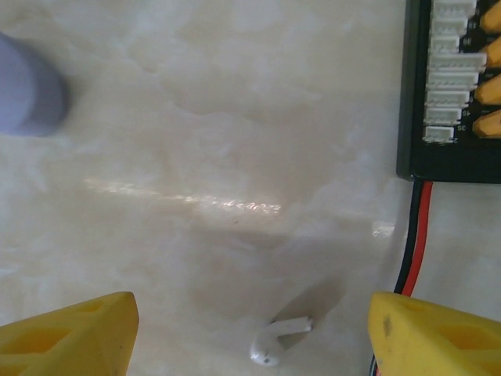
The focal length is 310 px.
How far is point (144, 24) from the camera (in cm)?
15.5
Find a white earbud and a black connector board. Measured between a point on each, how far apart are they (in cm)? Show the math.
White earbud: pixel (274, 346), depth: about 15.1 cm
Black connector board: pixel (454, 86), depth: about 12.0 cm
Difference across the image: about 13.6 cm
Depth difference = 15.1 - 12.0 = 3.1 cm
Total distance = sqrt(difference across the image^2 + depth difference^2) = sqrt(13.6^2 + 3.1^2) = 13.9 cm
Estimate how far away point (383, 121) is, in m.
0.14
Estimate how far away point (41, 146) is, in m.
0.17
